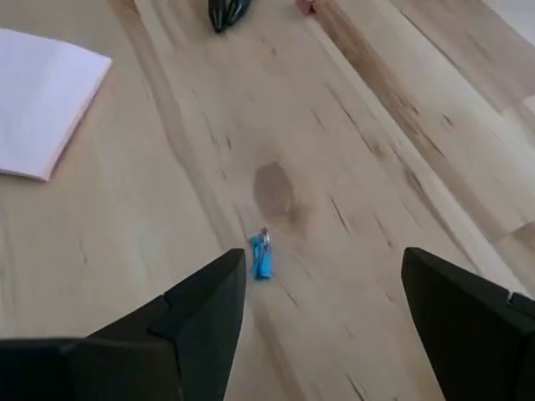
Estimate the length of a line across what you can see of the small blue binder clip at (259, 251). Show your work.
True size ≈ 1.9 cm
Endpoints: (259, 233), (261, 279)
Size in pixels = sqrt((261 - 259)^2 + (279 - 233)^2) = 46 px
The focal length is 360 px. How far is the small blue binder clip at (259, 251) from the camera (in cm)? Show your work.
Distance from the camera = focal length * true size / size in pixels = 360 * 1.9 / 46 = 14.9 cm
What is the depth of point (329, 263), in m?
0.14
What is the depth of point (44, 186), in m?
0.16
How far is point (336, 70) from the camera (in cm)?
18.4
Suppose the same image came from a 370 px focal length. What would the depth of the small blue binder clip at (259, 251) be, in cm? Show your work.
Distance from the camera = focal length * true size / size in pixels = 370 * 1.9 / 46 = 15.3 cm
